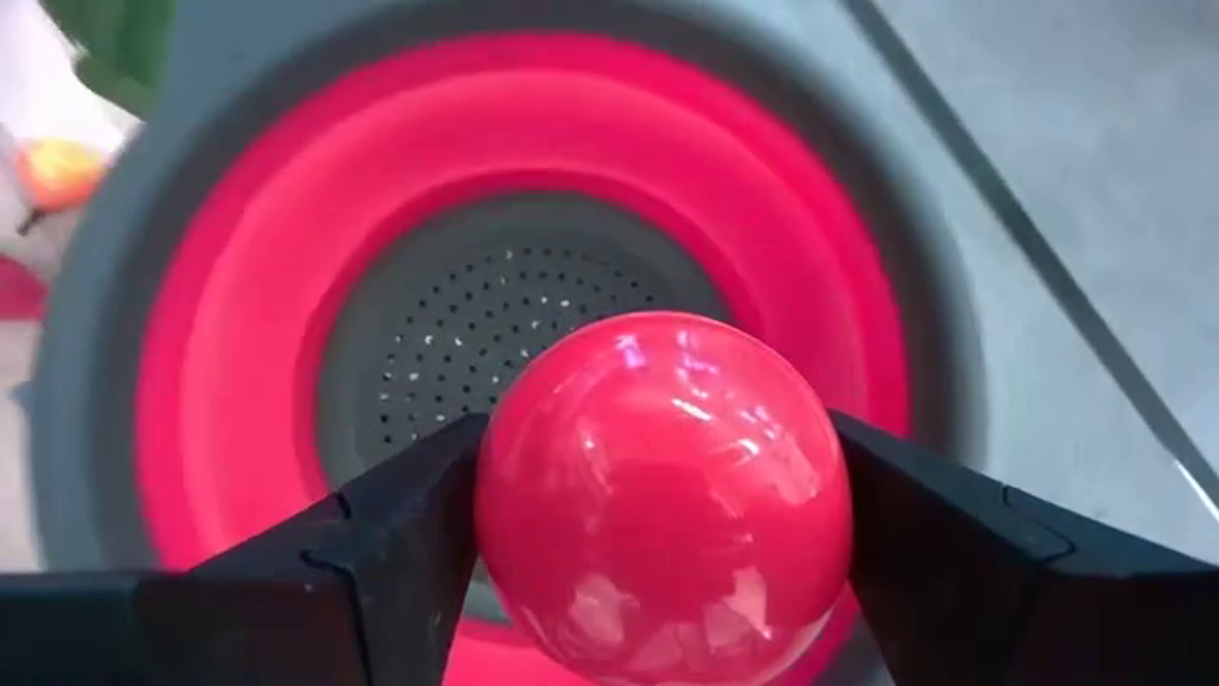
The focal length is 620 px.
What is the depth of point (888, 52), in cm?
46.0
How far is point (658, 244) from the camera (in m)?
0.205
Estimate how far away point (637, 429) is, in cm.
7.8
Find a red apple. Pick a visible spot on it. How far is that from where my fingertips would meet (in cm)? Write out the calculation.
Where the fingertips would meet: pixel (666, 446), depth ≈ 10.9 cm
Red apple: pixel (659, 500), depth ≈ 7.6 cm
Ahead = object depth − fingertip depth = 7.6 − 10.9 = -3.3 cm
Right of the fingertips ≈ -0.4 cm
Down from the fingertips ≈ 0.1 cm
Straight-line distance = √(ahead² + right² + down²) = √((-3.3)² + (-0.4)² + 0.1²) = 3.3 cm
